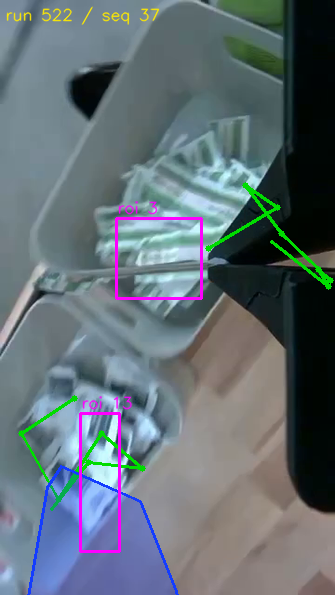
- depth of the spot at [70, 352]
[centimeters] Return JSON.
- {"result_cm": 29.8}
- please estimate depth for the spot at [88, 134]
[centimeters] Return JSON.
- {"result_cm": 20.3}
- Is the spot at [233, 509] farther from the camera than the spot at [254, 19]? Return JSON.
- {"result": true}
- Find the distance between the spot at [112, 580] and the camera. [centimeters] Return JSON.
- {"result_cm": 29.5}
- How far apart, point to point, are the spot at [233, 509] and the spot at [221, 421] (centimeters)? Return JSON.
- {"result_cm": 7.6}
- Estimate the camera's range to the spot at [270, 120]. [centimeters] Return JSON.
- {"result_cm": 23.1}
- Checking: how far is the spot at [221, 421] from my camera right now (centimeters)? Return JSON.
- {"result_cm": 26.1}
